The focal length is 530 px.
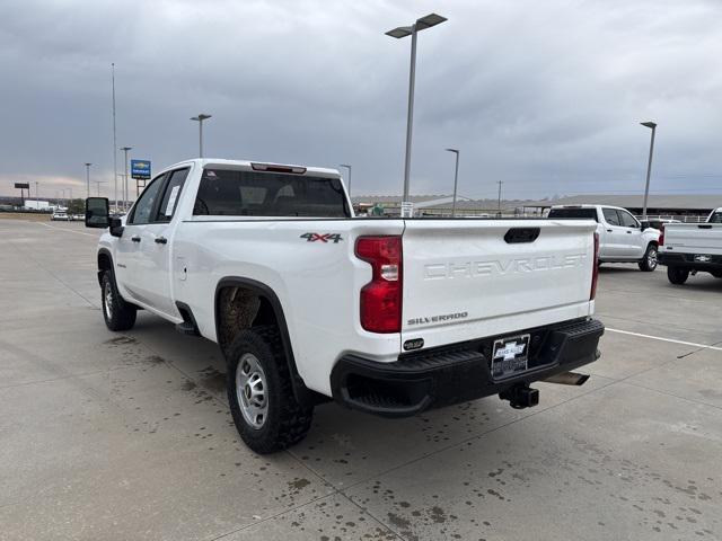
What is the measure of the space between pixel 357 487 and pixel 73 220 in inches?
2994

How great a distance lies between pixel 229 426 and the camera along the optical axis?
12.8 ft

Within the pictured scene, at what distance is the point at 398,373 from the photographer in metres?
2.52

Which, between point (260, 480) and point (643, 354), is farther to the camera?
point (643, 354)

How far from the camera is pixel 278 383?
3.18 metres

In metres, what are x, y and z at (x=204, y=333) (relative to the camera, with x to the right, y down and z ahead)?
(-1.22, 0.49, 4.17)

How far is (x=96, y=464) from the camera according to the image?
328 cm

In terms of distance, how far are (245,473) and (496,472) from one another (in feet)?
5.09

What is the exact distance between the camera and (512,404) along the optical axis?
11.0ft

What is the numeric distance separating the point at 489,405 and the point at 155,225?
341 cm

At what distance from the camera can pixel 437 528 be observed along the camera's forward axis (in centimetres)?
273

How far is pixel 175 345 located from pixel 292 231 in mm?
3665

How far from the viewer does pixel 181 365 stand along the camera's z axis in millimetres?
5332

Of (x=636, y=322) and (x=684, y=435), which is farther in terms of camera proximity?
(x=636, y=322)

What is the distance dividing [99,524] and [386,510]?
147 centimetres

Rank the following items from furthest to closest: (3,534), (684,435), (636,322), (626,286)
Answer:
(626,286), (636,322), (684,435), (3,534)

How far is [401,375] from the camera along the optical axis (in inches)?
99.2

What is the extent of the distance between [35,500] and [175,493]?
726 millimetres

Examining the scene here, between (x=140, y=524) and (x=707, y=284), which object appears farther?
(x=707, y=284)

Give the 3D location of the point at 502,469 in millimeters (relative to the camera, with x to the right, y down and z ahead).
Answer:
(894, 1258, 3375)

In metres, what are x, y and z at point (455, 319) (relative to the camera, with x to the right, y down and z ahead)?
(0.49, 0.26, 2.80)

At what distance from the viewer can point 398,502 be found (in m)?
2.98

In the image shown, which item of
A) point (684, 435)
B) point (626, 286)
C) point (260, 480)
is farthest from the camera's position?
point (626, 286)
